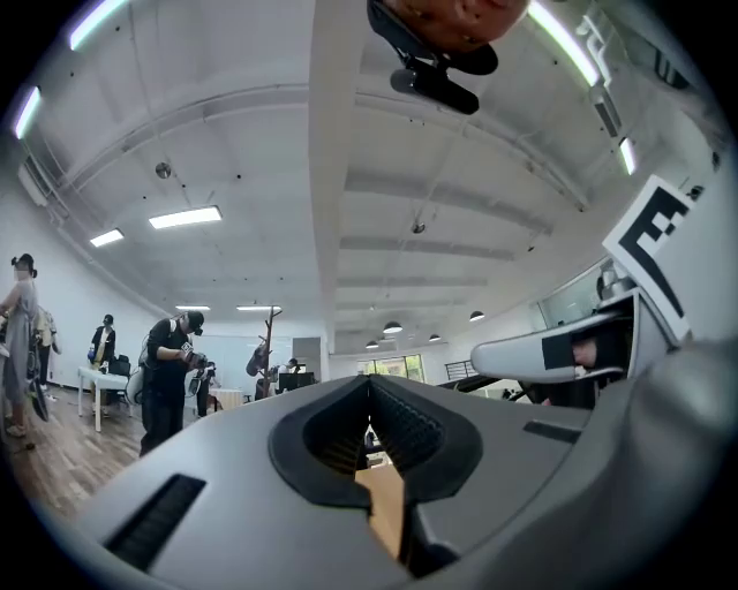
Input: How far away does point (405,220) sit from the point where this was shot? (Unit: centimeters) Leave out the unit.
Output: 339.6
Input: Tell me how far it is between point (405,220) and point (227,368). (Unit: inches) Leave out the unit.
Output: 265.7
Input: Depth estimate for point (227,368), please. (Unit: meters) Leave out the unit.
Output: 4.511
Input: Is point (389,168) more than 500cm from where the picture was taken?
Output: Nope
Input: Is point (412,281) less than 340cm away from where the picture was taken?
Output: Nope
